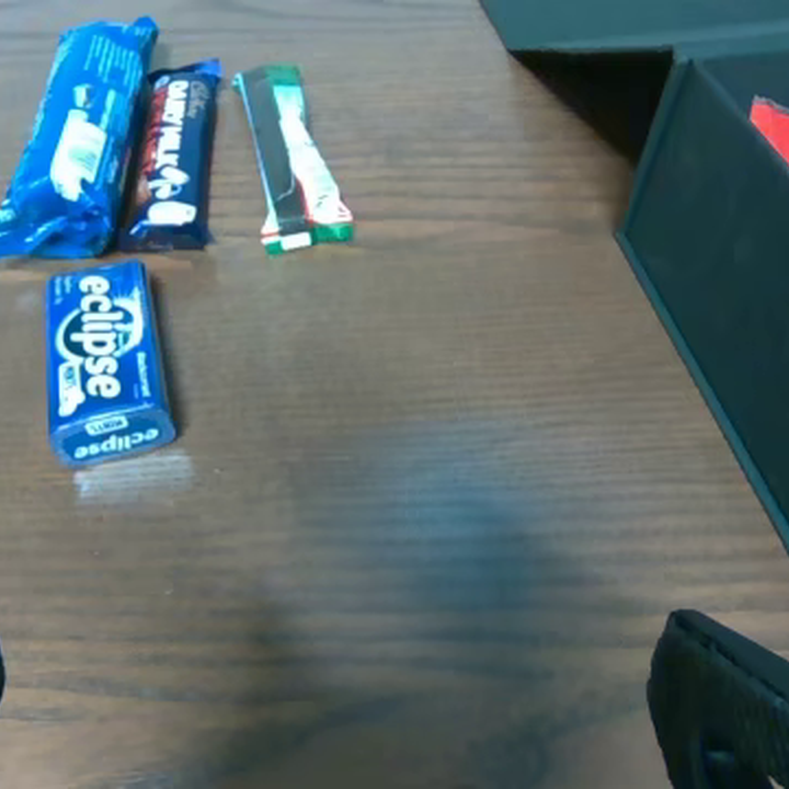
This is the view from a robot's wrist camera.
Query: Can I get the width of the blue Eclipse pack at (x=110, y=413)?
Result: 3.7 cm
